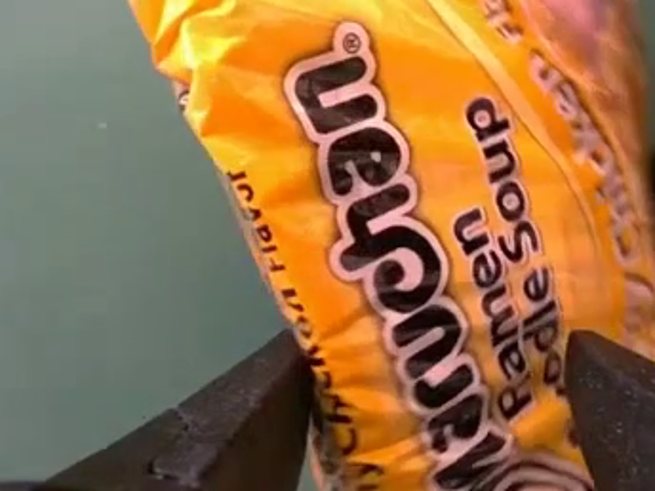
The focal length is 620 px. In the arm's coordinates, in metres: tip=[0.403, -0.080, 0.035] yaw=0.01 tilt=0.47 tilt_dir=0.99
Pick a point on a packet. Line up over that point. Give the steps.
Packet: at (395, 42)
Going straight down, the gripper lands at: (443, 356)
Error right in the image ≈ -0.012 m
Error up in the image ≈ 0.050 m
Image right, in the arm's axes = (cos(yaw), sin(yaw)) = (cos(0.01), sin(0.01)) = (1.000, 0.010)
Image up, in the arm's axes = (-sin(yaw), cos(yaw)) = (-0.010, 1.000)
Move = error right · image right + error up · image up = -0.012 · (1.000, 0.010) + 0.050 · (-0.010, 1.000) = (-0.013, 0.050) m
Goal = tip + move = (0.403, -0.080) + (-0.013, 0.050) = (0.390, -0.030) m
Distance to move = √((-0.013)² + 0.050²) = 0.052 m
Lined up before the move (within 0.02 m)? 0.052 ≥ 0.02, so no
